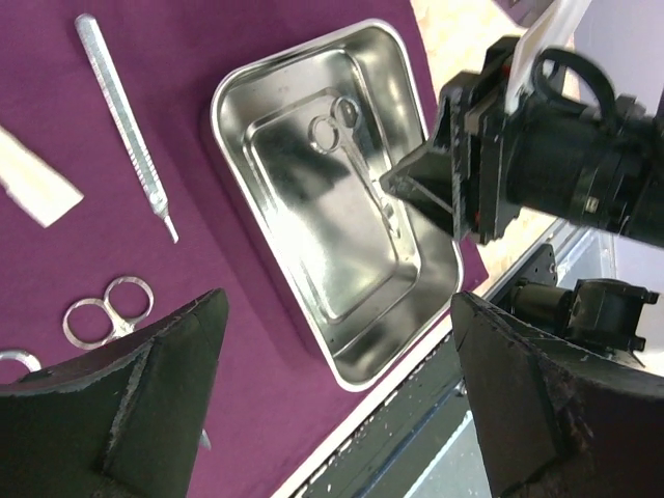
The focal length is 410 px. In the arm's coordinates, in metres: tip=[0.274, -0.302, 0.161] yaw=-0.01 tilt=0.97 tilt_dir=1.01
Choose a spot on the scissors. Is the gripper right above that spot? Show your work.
Scissors: pixel (130, 322)
Where the gripper would land: (209, 263)
Error right in the image ≈ -0.050 m
Error up in the image ≈ -0.030 m
Image right, in the arm's axes = (cos(yaw), sin(yaw)) = (cos(-0.01), sin(-0.01)) = (1.000, -0.010)
Image up, in the arm's axes = (-sin(yaw), cos(yaw)) = (0.010, 1.000)
Move = error right × image right + error up × image up = -0.050 × (1.000, -0.010) + (-0.030) × (0.010, 1.000) = (-0.050, -0.029) m
New position = tip + move = (0.274, -0.302) + (-0.050, -0.029) = (0.224, -0.331) m
Distance to move = √((-0.050)² + (-0.029)²) = 0.058 m
Lined up (within 0.02 m)? 0.058 ≥ 0.02, so no
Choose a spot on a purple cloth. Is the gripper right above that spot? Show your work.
Purple cloth: pixel (277, 402)
Where the gripper would land: (209, 263)
Error right in the image ≈ 0.052 m
Error up in the image ≈ -0.114 m
Image right, in the arm's axes = (cos(yaw), sin(yaw)) = (cos(-0.01), sin(-0.01)) = (1.000, -0.010)
Image up, in the arm's axes = (-sin(yaw), cos(yaw)) = (0.010, 1.000)
Move = error right × image right + error up × image up = 0.052 × (1.000, -0.010) + (-0.114) × (0.010, 1.000) = (0.051, -0.115) m
New position = tip + move = (0.274, -0.302) + (0.051, -0.115) = (0.325, -0.417) m
Distance to move = √(0.051² + (-0.115)²) = 0.126 m
Lined up (within 0.02 m)? 0.126 ≥ 0.02, so no
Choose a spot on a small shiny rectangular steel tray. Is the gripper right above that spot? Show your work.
Small shiny rectangular steel tray: pixel (316, 118)
Where the gripper would land: (209, 263)
Error right in the image ≈ 0.083 m
Error up in the image ≈ 0.104 m
Image right, in the arm's axes = (cos(yaw), sin(yaw)) = (cos(-0.01), sin(-0.01)) = (1.000, -0.010)
Image up, in the arm's axes = (-sin(yaw), cos(yaw)) = (0.010, 1.000)
Move = error right × image right + error up × image up = 0.083 × (1.000, -0.010) + 0.104 × (0.010, 1.000) = (0.084, 0.103) m
New position = tip + move = (0.274, -0.302) + (0.084, 0.103) = (0.358, -0.199) m
Distance to move = √(0.084² + 0.103²) = 0.133 m
Lined up (within 0.02 m)? 0.133 ≥ 0.02, so no
